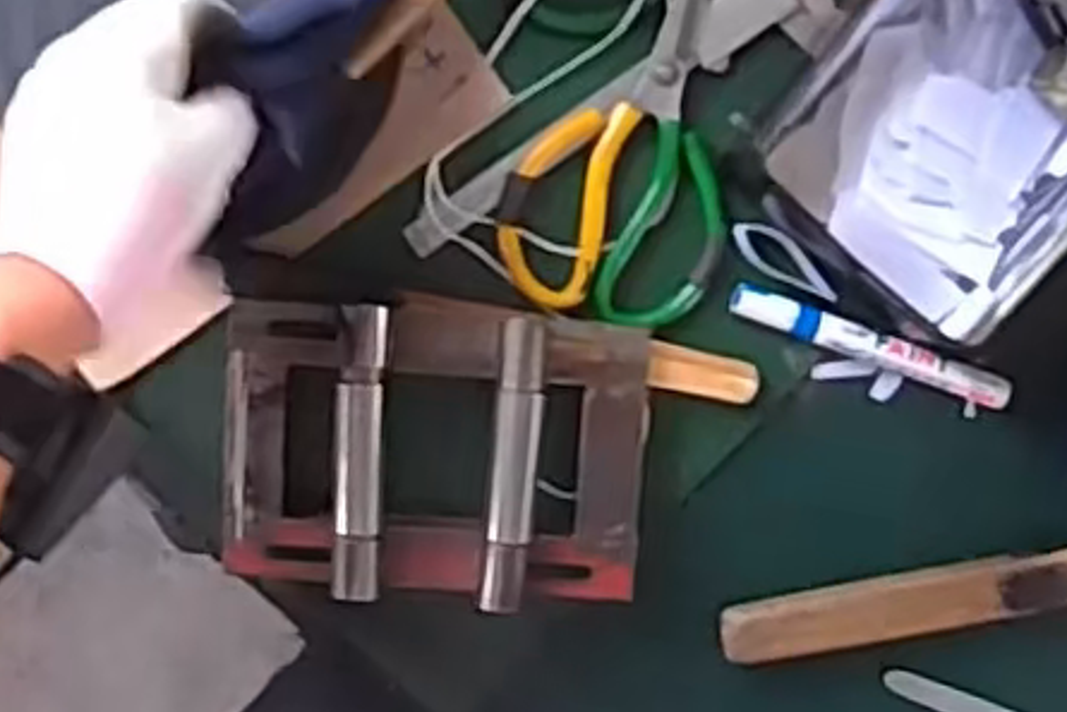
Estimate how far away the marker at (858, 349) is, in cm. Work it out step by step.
Edges: (732, 292), (1009, 401)
Real span across the line of sight ≈ 14.4 cm
Span in pixels = √((1009 - 732)² + (401 - 292)²) = 298 px
Focal length ≈ 1400 px
Depth = focal length · real span / span in pixels = 1400 · 14.4 / 298 = 67.7 cm
